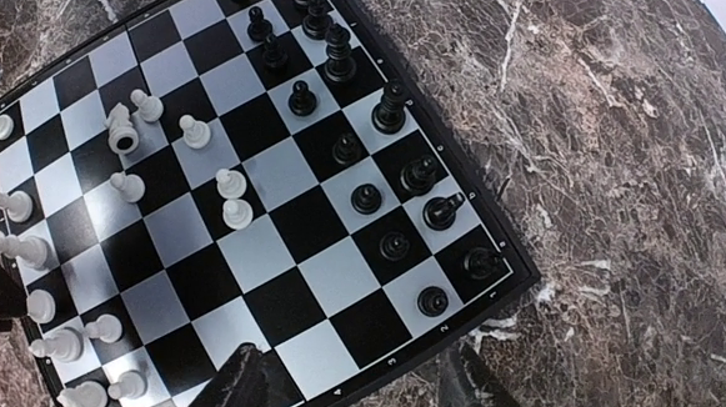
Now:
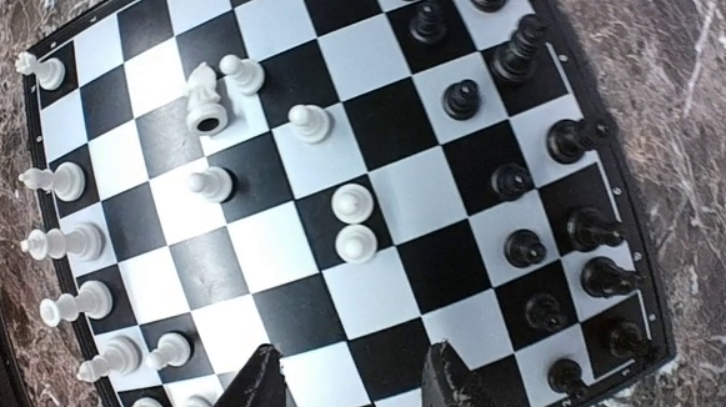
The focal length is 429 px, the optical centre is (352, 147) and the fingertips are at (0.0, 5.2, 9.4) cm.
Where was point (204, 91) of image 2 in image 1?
[120, 119]
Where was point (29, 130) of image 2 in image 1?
out of view
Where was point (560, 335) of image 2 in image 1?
[419, 267]
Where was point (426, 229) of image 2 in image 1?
[289, 196]
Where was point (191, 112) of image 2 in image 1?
[112, 134]
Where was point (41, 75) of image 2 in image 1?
out of view
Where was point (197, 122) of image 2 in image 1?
[116, 141]
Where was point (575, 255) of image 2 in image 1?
[414, 200]
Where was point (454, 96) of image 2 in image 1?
[294, 97]
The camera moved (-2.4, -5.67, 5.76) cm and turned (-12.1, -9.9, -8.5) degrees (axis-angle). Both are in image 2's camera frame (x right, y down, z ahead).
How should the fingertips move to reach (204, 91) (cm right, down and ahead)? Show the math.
Same point in image 1: (120, 119)
Lens distortion: large, but it has little effect on this depth
Corrected for the turn = (120, 119) rotated by (12.1, 9.9, 8.5) degrees = (214, 3)
Shift in y = 3 - 91 = -88 px
Pixels from centre = 3 - 147 = -144 px
Depth = (focal length * move down - pixels from centre * move ahead) / shift = (429 * (-5.67) - (-144) * 5.76) / (-88) = (-2432.43 - (-829.44)) / (-88) = -1602.99 / (-88) = 18.2 cm
Right of the camera ~ -6.6 cm
Down from the camera ~ -2.5 cm
From the fingertips = (right, down, depth) - fingertips = (-6.6, -2.5, 18.2) - (0.0, 5.2, 9.4) = (-6.6, -7.7, 8.8) cm
Would closing now pinch that exact spot? no
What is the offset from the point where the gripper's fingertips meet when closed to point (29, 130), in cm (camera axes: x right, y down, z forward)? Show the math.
Same point in image 1: out of view, so can't triangulate
Estimated depth ~ 19.7 cm
Right of the camera ~ -18.5 cm
Down from the camera ~ -1.0 cm
From the fingertips = (right, down, depth) - fingertips = (-18.5, -1.0, 19.7) - (0.0, 5.2, 9.4) = (-18.5, -6.2, 10.3) cm
Would closing now pinch that exact spot? no
